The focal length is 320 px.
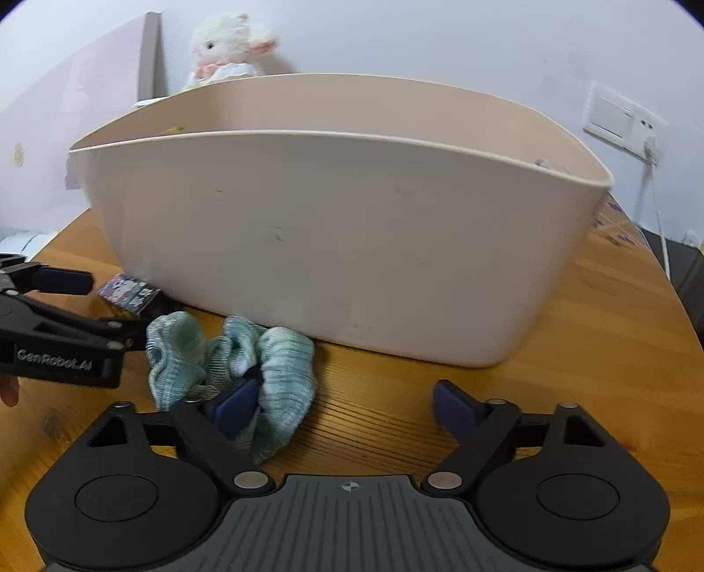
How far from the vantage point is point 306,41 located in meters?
0.403

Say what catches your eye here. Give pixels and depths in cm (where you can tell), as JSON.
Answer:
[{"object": "wall socket", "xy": [620, 119]}, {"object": "bin", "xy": [330, 246], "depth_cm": 12.1}, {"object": "cloth", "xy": [281, 365], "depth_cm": 14.5}, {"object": "box", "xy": [127, 292], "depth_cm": 17.8}]

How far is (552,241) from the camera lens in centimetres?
9.8

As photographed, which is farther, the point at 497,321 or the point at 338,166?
the point at 497,321

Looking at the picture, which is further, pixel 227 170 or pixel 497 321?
pixel 497 321

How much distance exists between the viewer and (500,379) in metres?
0.168

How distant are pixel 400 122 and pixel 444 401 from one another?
23.8 centimetres

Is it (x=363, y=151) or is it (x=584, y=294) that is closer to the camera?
(x=363, y=151)

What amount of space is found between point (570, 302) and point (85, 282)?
37.2 centimetres

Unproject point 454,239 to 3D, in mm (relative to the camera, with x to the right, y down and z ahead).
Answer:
(35, -24, 106)

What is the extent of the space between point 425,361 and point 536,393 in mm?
68

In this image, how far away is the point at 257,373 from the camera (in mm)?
144

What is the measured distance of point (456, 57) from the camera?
1.213ft

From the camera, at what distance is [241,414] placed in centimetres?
10.8

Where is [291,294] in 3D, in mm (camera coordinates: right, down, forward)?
(-26, -8, 150)

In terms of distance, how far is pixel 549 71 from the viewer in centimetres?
33.1

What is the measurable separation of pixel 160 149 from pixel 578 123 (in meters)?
0.568

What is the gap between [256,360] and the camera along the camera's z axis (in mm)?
153
